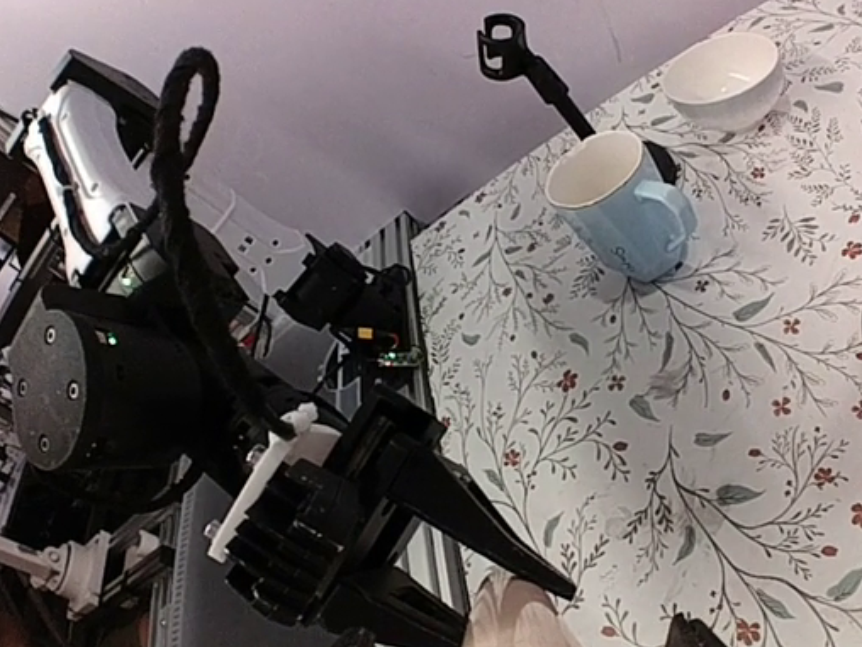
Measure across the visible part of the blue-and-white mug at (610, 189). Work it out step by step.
Real span ≈ 12.7 cm
Opposite edges: (574, 146), (676, 267)
Span in the image = √((676 − 574)² + (267 − 146)²) = 158 px
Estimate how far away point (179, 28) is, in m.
0.544
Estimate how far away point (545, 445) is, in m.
0.451
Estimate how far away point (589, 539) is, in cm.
38.5
